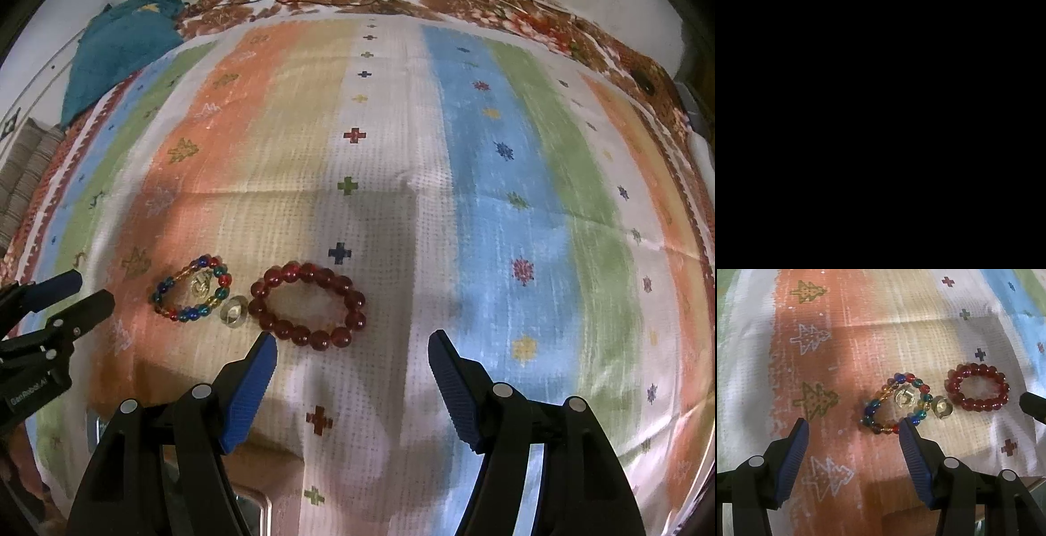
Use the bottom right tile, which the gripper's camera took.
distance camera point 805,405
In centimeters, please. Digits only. 17.7
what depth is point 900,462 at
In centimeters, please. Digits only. 18.0
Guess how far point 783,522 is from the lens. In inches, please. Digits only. 5.7
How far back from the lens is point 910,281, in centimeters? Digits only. 23.6
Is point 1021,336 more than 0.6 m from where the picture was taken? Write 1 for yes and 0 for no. 0
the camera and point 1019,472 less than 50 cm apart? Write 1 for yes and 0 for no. 1
